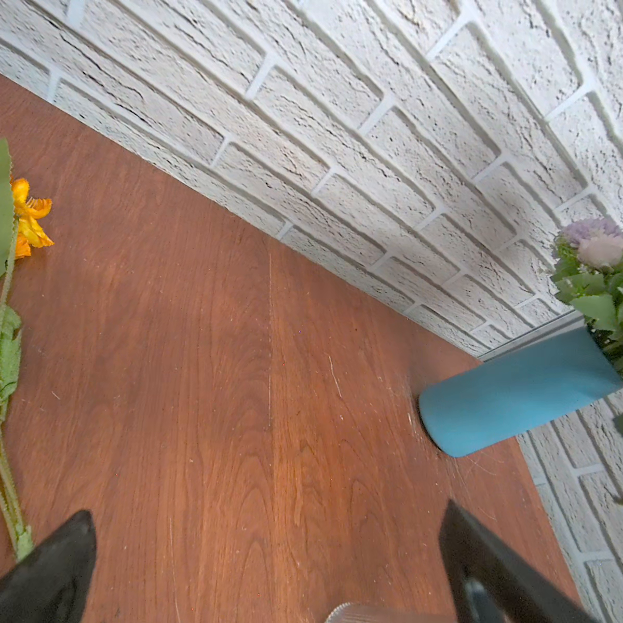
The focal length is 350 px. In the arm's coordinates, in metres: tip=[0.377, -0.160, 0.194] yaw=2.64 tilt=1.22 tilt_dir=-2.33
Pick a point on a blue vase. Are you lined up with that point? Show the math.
Blue vase: pixel (519, 391)
Where the gripper would land if lowered straight down: (93, 583)
Gap right in the picture: about 0.403 m
Gap up in the picture: about 0.182 m
Picture right, in the arm's axes = (cos(yaw), sin(yaw)) = (cos(2.64), sin(2.64)) = (-0.877, 0.481)
Picture up, in the arm's axes = (-sin(yaw), cos(yaw)) = (-0.481, -0.877)
Move = gap right * picture right + gap up * picture up = 0.403 * (-0.877, 0.481) + 0.182 * (-0.481, -0.877) = (-0.441, 0.034) m
Goal = tip + move = (0.377, -0.160) + (-0.441, 0.034) = (-0.064, -0.126) m
Length of the move = sqrt((-0.441)^2 + 0.034^2) = 0.442 m
Lined up (within 0.02 m)? 0.442 >= 0.02, so no
